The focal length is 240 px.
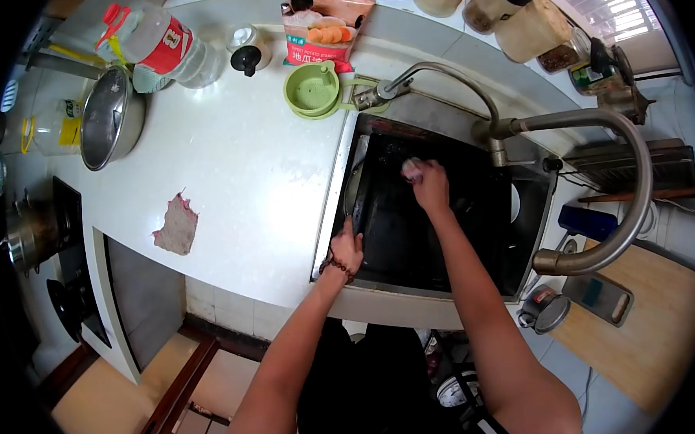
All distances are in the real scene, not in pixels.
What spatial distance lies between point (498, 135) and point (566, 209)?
1.234ft

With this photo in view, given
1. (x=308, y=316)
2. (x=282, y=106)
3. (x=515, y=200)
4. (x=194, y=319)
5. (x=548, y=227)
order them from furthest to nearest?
(x=194, y=319) → (x=515, y=200) → (x=548, y=227) → (x=282, y=106) → (x=308, y=316)

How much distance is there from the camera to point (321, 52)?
34.4 cm

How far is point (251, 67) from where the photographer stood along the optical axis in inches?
11.35

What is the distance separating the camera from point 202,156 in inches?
18.12

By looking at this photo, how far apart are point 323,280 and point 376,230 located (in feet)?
0.72

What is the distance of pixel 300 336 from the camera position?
0.35 metres

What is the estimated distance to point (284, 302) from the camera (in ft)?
1.72

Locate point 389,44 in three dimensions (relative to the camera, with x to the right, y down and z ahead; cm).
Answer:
(7.9, -33.2, 37.3)

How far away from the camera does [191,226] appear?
47.4cm

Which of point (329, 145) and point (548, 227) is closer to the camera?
point (329, 145)

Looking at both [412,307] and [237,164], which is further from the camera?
[412,307]

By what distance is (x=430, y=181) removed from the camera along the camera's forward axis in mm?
494

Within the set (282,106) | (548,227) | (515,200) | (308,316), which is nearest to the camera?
(308,316)

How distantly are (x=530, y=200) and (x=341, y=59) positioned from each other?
2.082 ft

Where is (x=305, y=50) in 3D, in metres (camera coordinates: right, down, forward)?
(-0.075, -0.288, 0.342)

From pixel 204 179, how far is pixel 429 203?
49.3 cm

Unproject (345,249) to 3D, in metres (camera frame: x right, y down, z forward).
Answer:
(-0.005, 0.067, 0.497)

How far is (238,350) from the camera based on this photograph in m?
1.36

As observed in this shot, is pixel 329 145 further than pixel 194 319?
No

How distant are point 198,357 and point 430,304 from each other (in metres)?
1.49

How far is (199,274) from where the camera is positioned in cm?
51.1

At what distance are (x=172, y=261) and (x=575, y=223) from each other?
1.14 meters
